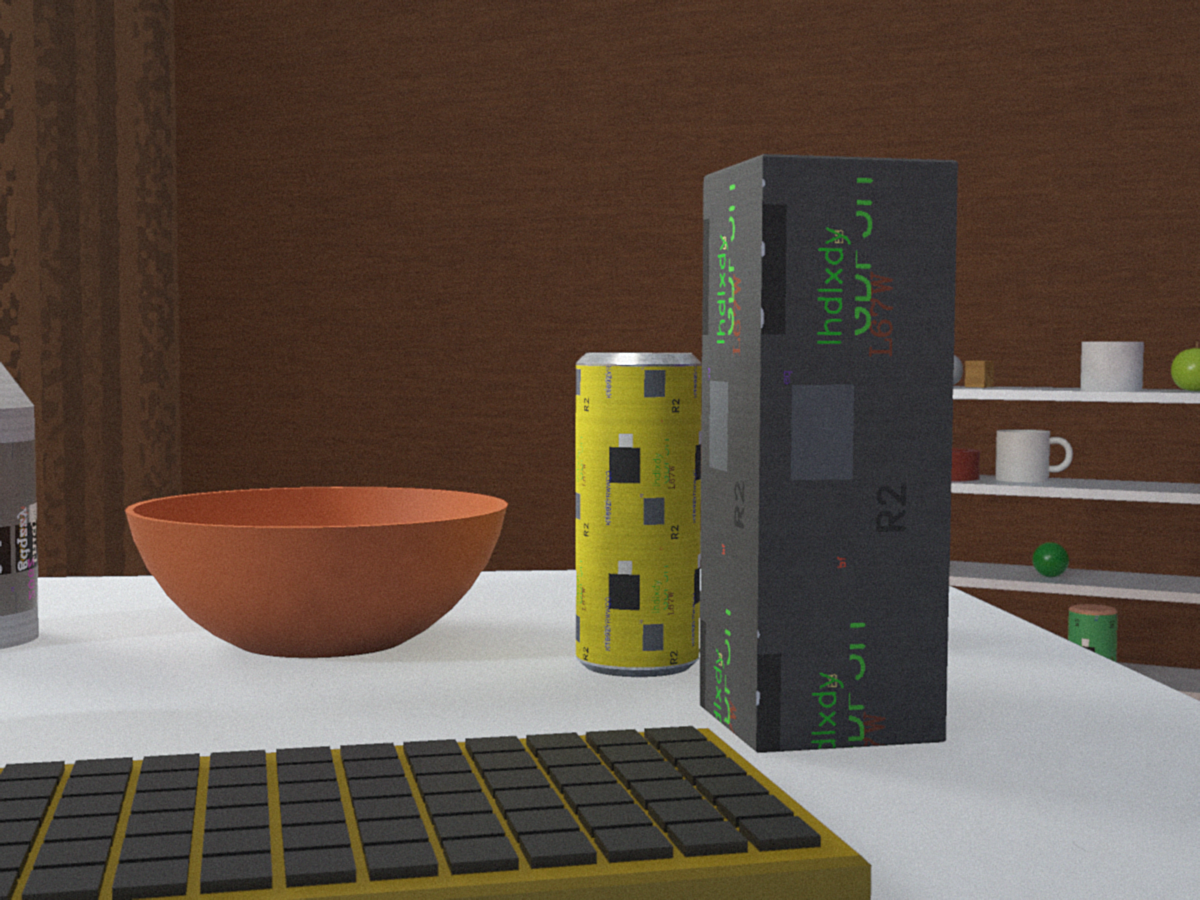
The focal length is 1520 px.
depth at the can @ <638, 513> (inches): 24.5
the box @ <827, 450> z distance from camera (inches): 20.2
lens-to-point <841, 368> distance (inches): 20.1
